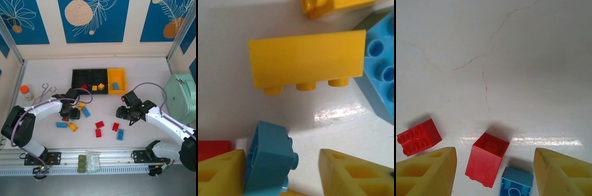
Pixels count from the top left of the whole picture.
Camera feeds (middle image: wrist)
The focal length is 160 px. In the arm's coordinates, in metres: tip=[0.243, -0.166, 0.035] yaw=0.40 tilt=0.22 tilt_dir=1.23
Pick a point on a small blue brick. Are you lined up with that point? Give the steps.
Small blue brick: pixel (271, 155)
Going straight down, the gripper lands at: (282, 157)
Gap right in the picture ≈ -0.007 m
Gap up in the picture ≈ 0.012 m
Picture right, in the arm's axes = (cos(yaw), sin(yaw)) = (cos(0.40), sin(0.40)) = (0.921, 0.389)
Picture up, in the arm's axes = (-sin(yaw), cos(yaw)) = (-0.389, 0.921)
Move = gap right × picture right + gap up × picture up = -0.007 × (0.921, 0.389) + 0.012 × (-0.389, 0.921) = (-0.011, 0.008) m
New position = tip + move = (0.243, -0.166) + (-0.011, 0.008) = (0.232, -0.158) m
Distance to move = √((-0.011)² + 0.008²) = 0.014 m
Lined up (within 0.02 m)? 0.014 < 0.02, so yes
